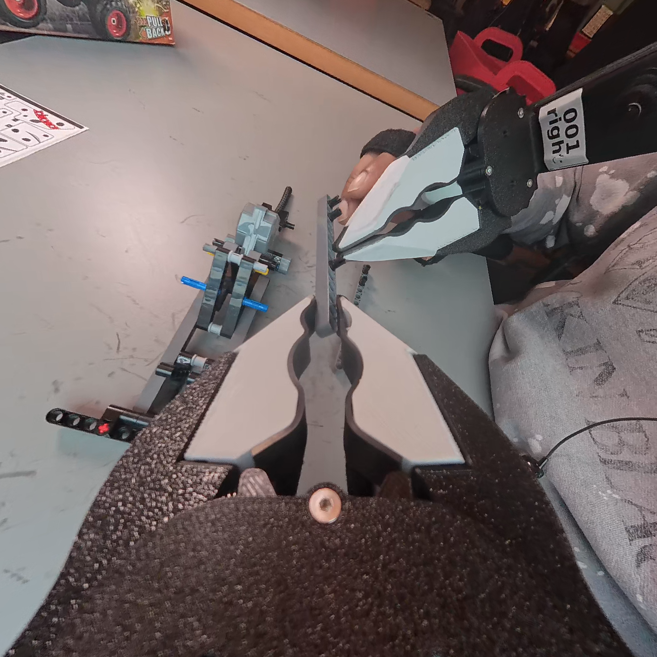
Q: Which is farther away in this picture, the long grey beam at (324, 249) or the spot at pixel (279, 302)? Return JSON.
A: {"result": "spot at pixel (279, 302)"}
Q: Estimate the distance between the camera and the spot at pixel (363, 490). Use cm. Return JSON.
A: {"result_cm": 17.1}
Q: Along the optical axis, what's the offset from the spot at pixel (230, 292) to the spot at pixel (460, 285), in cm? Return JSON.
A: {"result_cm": 12.5}
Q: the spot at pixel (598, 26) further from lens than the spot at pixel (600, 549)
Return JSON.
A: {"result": true}
